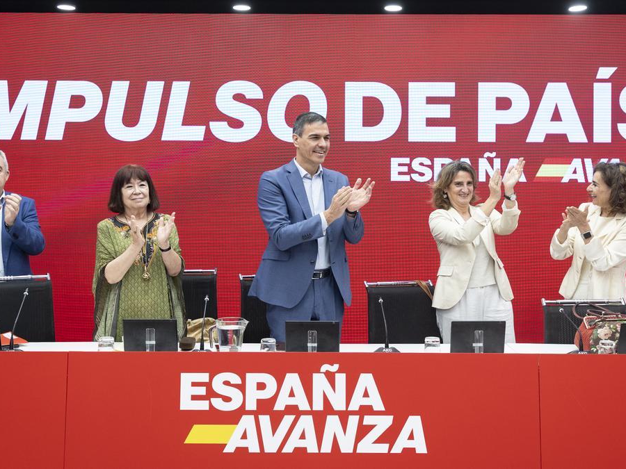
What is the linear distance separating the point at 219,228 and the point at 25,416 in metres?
2.90

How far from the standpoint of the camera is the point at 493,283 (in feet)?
11.6

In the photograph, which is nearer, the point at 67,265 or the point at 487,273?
the point at 487,273

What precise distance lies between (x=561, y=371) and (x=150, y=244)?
1865 mm

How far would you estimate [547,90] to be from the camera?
194 inches

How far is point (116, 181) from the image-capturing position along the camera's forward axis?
3397mm

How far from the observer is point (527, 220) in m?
4.97

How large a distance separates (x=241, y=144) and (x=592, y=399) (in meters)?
3.30

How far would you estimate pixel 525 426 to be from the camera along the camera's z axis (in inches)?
85.1

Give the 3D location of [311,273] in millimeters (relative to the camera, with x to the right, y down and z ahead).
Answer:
(-7, 168, 3269)

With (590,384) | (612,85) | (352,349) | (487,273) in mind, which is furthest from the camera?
(612,85)

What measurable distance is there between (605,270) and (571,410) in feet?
5.44

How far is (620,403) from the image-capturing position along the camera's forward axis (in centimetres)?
214

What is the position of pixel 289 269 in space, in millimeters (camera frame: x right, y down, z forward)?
(-100, 150, 3274)

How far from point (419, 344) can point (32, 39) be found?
3483mm

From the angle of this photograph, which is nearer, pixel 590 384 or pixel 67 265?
pixel 590 384

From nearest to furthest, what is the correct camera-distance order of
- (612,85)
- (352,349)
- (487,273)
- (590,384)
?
(590,384)
(352,349)
(487,273)
(612,85)

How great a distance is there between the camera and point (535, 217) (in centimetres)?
497

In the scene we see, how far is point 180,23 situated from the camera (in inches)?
198

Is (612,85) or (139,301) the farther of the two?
(612,85)

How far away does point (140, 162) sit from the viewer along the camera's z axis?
5041 mm

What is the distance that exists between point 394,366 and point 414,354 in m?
0.07

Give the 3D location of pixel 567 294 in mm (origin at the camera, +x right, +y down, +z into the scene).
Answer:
(1286, 303, 3799)
